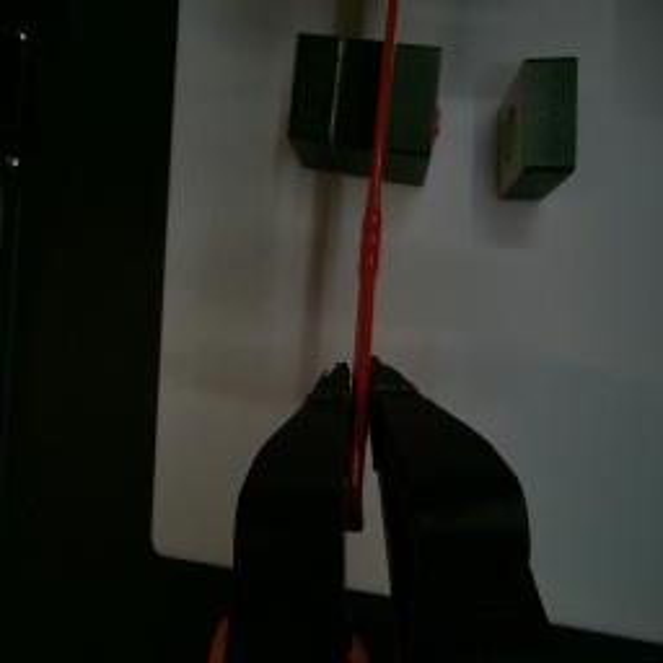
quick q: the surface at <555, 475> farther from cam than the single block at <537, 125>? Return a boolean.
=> True
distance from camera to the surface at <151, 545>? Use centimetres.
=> I'd estimate 22 cm.
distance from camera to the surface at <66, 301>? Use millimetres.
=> Maybe 229 mm.
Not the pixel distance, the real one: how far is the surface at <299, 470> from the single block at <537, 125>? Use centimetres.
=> It comes to 14 cm.
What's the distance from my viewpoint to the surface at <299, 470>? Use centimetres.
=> Its depth is about 8 cm.
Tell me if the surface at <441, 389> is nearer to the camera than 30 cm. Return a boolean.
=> True
